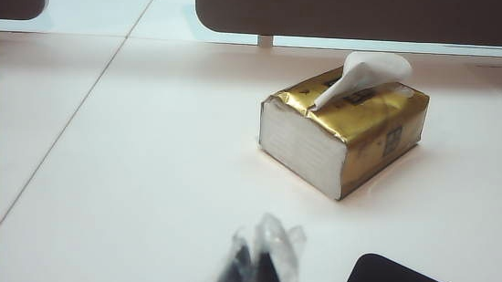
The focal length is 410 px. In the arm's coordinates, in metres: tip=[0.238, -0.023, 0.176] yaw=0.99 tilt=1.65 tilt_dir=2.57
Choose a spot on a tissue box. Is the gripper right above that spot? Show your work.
Tissue box: at (336, 145)
Where the gripper would land: below the picture
Gap right in the picture ≈ 0.047 m
Gap up in the picture ≈ 0.209 m
Picture right, in the arm's axes = (cos(yaw), sin(yaw)) = (cos(0.99), sin(0.99)) = (0.549, 0.836)
Picture up, in the arm's axes = (-sin(yaw), cos(yaw)) = (-0.836, 0.549)
Move = gap right × picture right + gap up × picture up = 0.047 × (0.549, 0.836) + 0.209 × (-0.836, 0.549) = (-0.149, 0.154) m
New position = tip + move = (0.238, -0.023) + (-0.149, 0.154) = (0.089, 0.131) m
Distance to move = √((-0.149)² + 0.154²) = 0.214 m
Lined up (within 0.02 m)? 0.214 ≥ 0.02, so no
